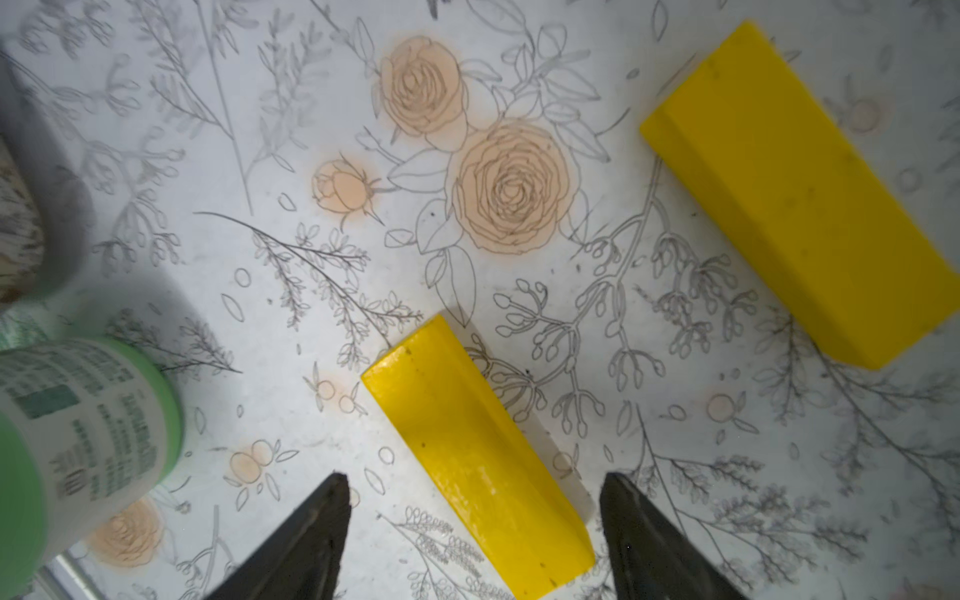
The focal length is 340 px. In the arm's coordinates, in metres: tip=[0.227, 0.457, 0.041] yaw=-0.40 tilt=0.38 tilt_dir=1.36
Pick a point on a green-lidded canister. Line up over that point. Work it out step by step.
Green-lidded canister: at (91, 419)
Spot straight below the gripper: (480, 468)
Gap right in the picture ≈ -0.119 m
Gap up in the picture ≈ 0.015 m
Picture right, in the arm's axes = (cos(yaw), sin(yaw)) = (cos(-0.40), sin(-0.40)) = (0.921, -0.389)
Picture up, in the arm's axes = (-sin(yaw), cos(yaw)) = (0.389, 0.921)
Move = gap right × picture right + gap up × picture up = -0.119 × (0.921, -0.389) + 0.015 × (0.389, 0.921) = (-0.104, 0.060) m
Target = tip + move = (0.227, 0.457) + (-0.104, 0.060) = (0.123, 0.517) m
Length of the move = √((-0.104)² + 0.060²) = 0.120 m
Lined up before moving (within 0.02 m)? 0.120 ≥ 0.02, so no
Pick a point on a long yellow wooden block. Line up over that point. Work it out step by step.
Long yellow wooden block: at (741, 132)
Spot straight below the gripper: (480, 468)
Gap right in the picture ≈ 0.070 m
Gap up in the picture ≈ 0.092 m
Picture right, in the arm's axes = (cos(yaw), sin(yaw)) = (cos(-0.40), sin(-0.40)) = (0.921, -0.389)
Picture up, in the arm's axes = (-sin(yaw), cos(yaw)) = (0.389, 0.921)
Move = gap right × picture right + gap up × picture up = 0.070 × (0.921, -0.389) + 0.092 × (0.389, 0.921) = (0.100, 0.058) m
Target = tip + move = (0.227, 0.457) + (0.100, 0.058) = (0.327, 0.515) m
Length of the move = √(0.100² + 0.058²) = 0.116 m
Lined up before moving (within 0.02 m)? 0.116 ≥ 0.02, so no
